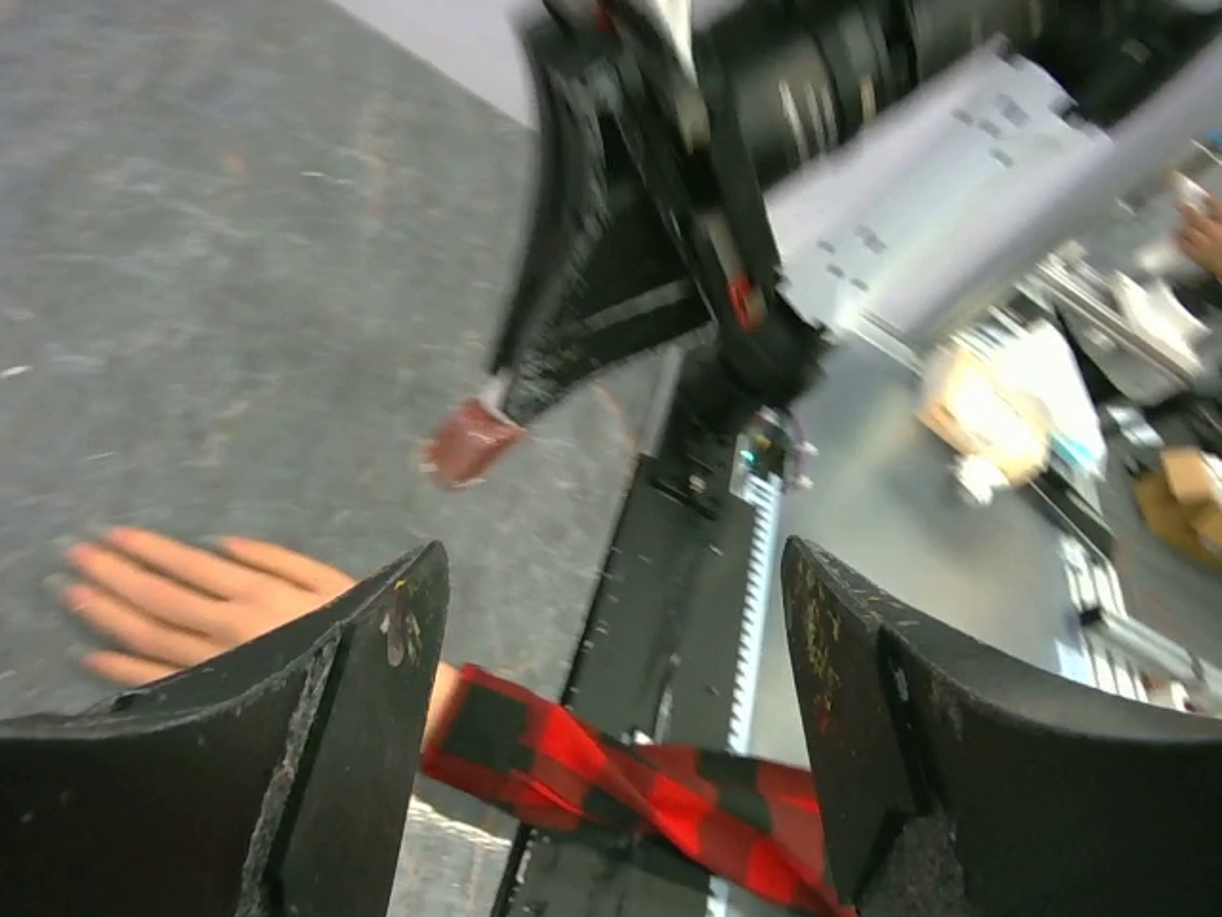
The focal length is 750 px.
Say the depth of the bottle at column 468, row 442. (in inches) The bottle at column 468, row 442 sits about 10.2 in away.
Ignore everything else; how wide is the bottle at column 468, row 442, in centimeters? Maybe 2.2 cm.
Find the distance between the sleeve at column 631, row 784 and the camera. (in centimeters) Maybe 39.5 cm.
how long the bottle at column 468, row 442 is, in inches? It's about 1.3 in long.
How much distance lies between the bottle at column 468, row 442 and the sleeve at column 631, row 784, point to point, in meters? Looks like 0.231 m.
